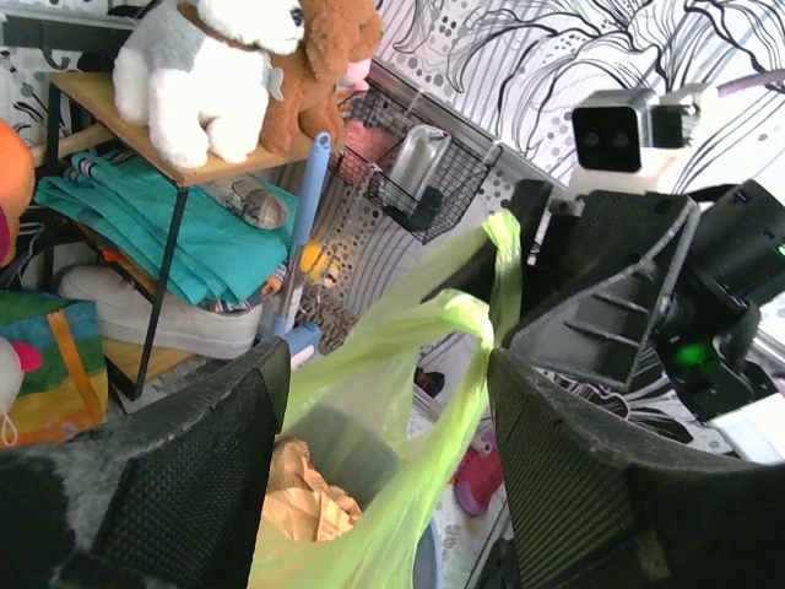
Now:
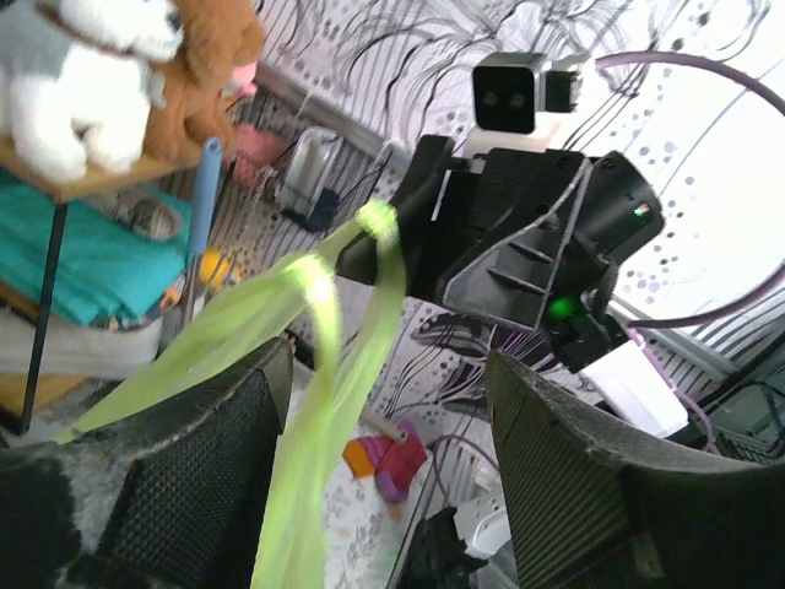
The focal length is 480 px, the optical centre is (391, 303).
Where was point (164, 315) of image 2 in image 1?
[264, 302]
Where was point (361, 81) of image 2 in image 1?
[474, 78]
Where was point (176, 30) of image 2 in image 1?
[298, 24]
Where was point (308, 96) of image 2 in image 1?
[419, 93]
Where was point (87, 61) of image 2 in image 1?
[217, 55]
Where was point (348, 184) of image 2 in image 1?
[453, 183]
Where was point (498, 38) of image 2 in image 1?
[629, 32]
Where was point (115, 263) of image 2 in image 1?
[226, 250]
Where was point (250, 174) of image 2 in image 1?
[356, 170]
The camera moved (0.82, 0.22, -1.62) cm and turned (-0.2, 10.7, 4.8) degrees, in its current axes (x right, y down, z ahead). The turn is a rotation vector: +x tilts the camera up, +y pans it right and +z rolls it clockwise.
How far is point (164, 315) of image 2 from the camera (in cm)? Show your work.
In image 1: (264, 302)
Lens distortion: small
Without the rotation = (264, 302) rotated by (0.2, -10.7, -4.8) degrees = (162, 316)
Parallax in x = 162 - 164 = -2 px, too small to triangulate
Depth by eye ≈ 69.7 cm
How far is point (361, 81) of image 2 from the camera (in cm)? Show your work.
In image 1: (474, 78)
Lens distortion: small
Without the rotation = (474, 78) rotated by (0.2, -10.7, -4.8) degrees = (365, 76)
Parallax in y = 76 - 81 = -5 px, too small to triangulate
Depth by eye ≈ 78.8 cm
